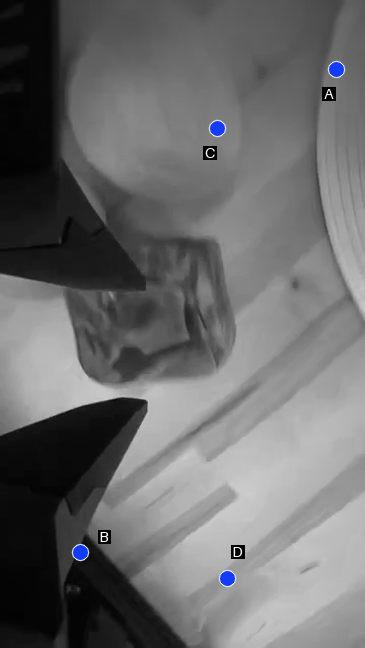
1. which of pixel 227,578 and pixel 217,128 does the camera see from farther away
Pixel 227,578
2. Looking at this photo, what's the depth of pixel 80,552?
About 21.0 centimeters
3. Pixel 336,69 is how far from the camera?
About 17.2 centimeters
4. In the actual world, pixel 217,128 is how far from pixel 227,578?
About 28.0 centimeters
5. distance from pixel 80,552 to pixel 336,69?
About 32.1 centimeters
